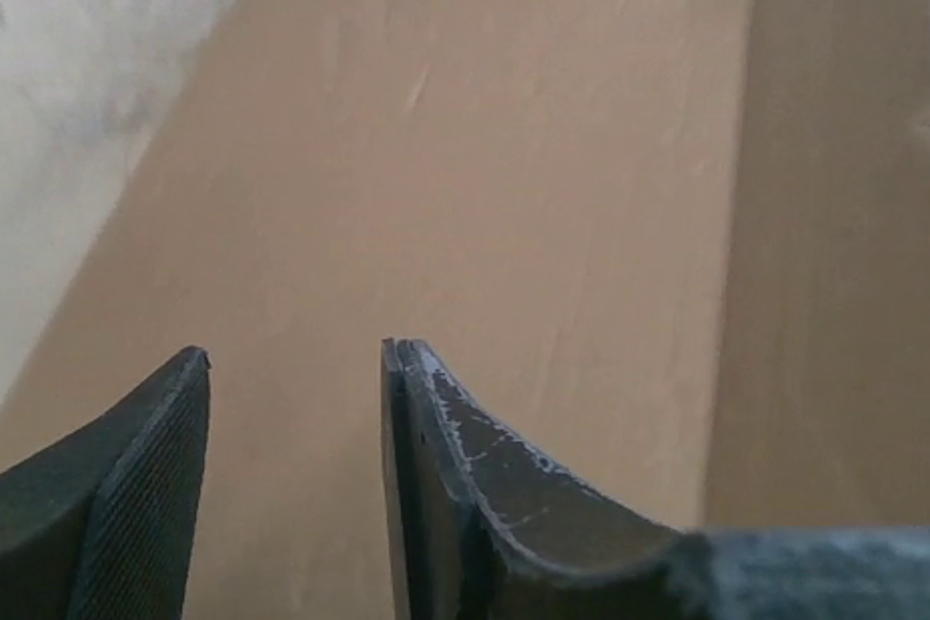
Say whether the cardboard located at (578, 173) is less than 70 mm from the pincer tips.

no

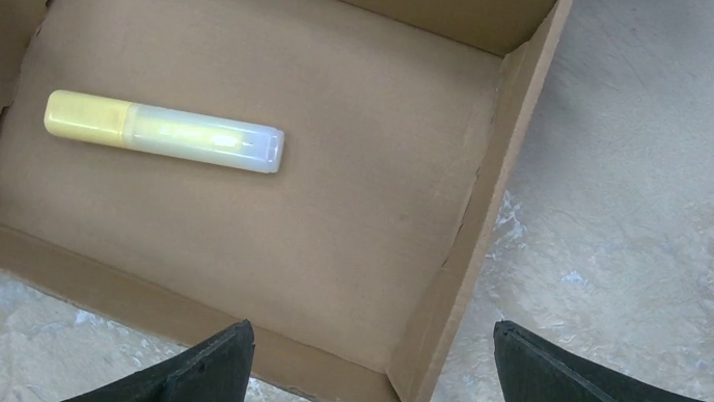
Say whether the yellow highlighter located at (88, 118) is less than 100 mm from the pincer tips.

no

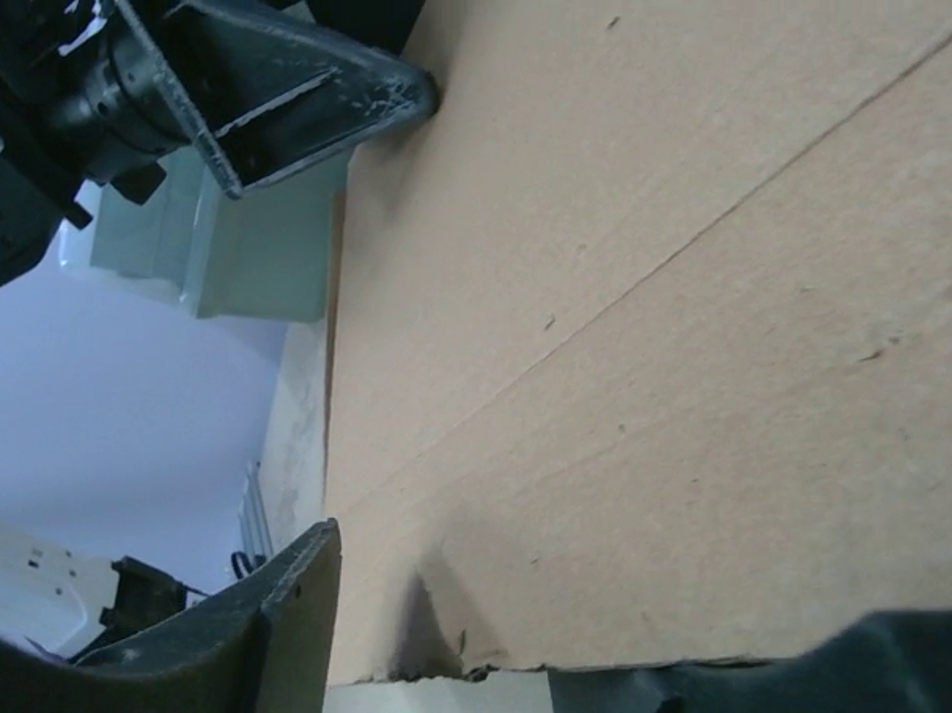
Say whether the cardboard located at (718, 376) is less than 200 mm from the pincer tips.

yes

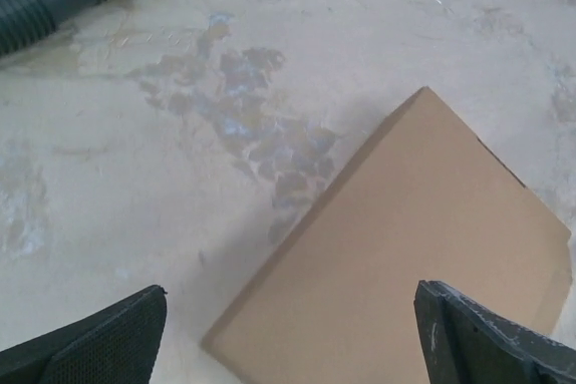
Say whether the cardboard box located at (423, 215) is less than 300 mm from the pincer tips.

yes

